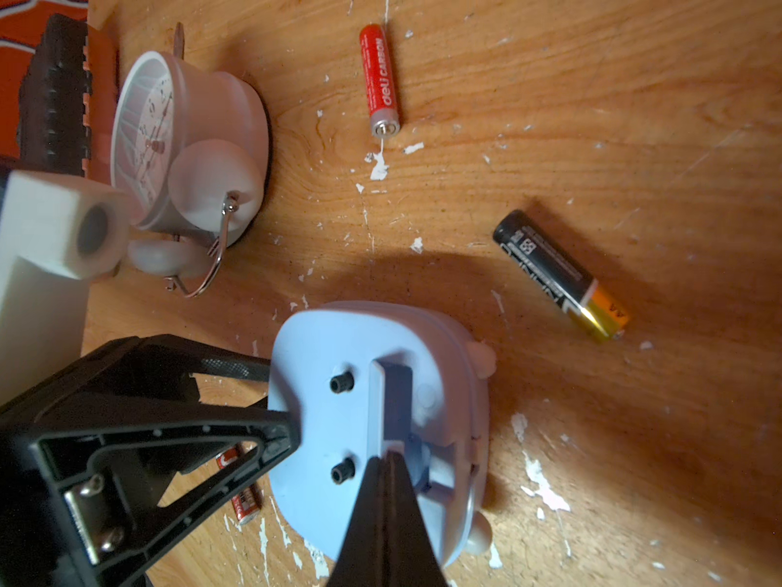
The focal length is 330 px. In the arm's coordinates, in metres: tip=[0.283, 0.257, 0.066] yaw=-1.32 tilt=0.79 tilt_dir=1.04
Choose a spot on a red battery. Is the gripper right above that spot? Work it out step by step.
Red battery: at (375, 56)
Where the gripper would land: (412, 457)
Offset right in the image ≈ -0.034 m
Offset up in the image ≈ 0.153 m
Image right, in the arm's axes = (cos(yaw), sin(yaw)) = (cos(-1.32), sin(-1.32)) = (0.248, -0.969)
Image up, in the arm's axes = (-sin(yaw), cos(yaw)) = (0.969, 0.248)
Move = offset right × image right + offset up × image up = -0.034 × (0.248, -0.969) + 0.153 × (0.969, 0.248) = (0.140, 0.071) m
New position = tip + move = (0.283, 0.257) + (0.140, 0.071) = (0.423, 0.328) m
Distance to move = √(0.140² + 0.071²) = 0.157 m
Lined up (within 0.02 m)? 0.157 ≥ 0.02, so no
